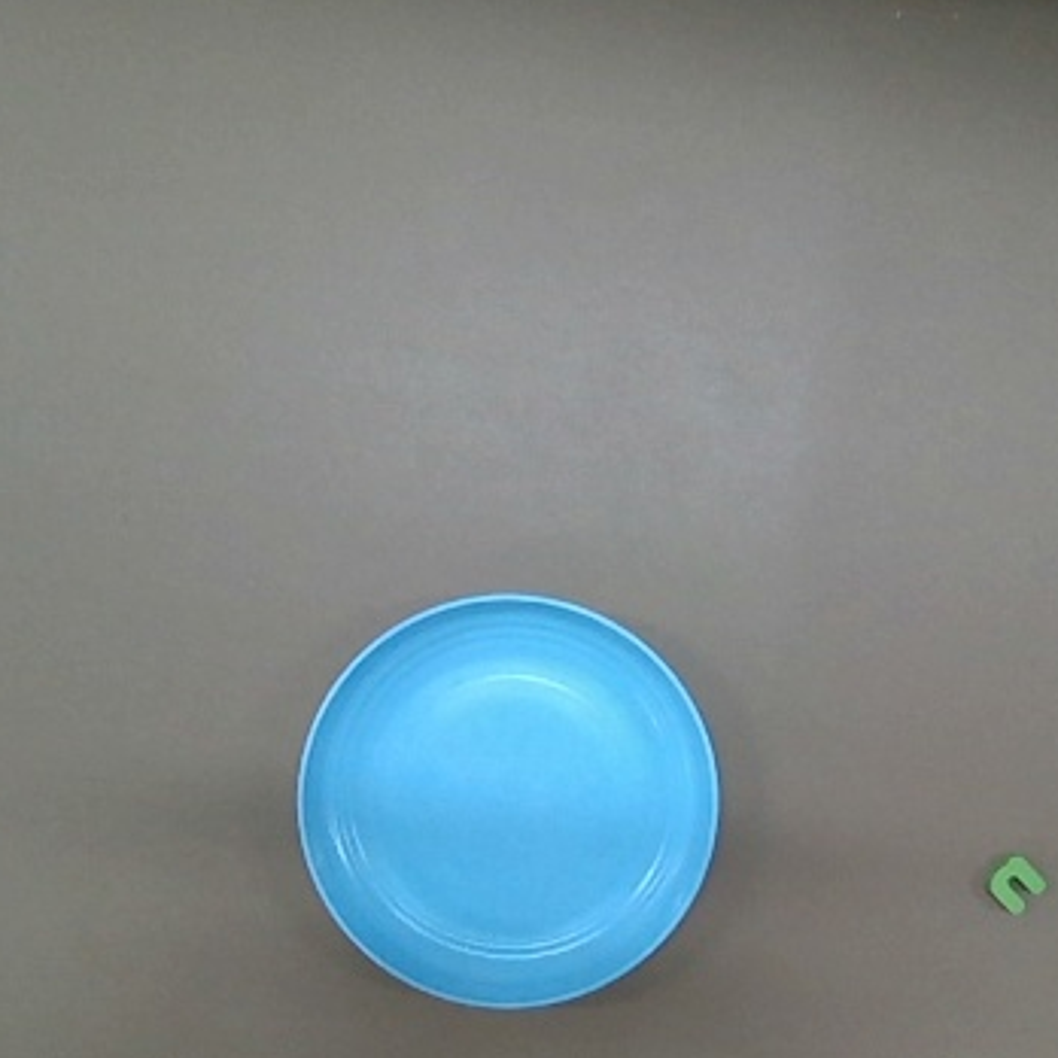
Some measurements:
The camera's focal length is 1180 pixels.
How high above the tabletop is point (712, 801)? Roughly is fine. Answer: Approximately 22 mm
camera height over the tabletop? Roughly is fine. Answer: Approximately 575 mm
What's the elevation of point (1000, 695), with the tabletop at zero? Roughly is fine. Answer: Approximately 0 mm
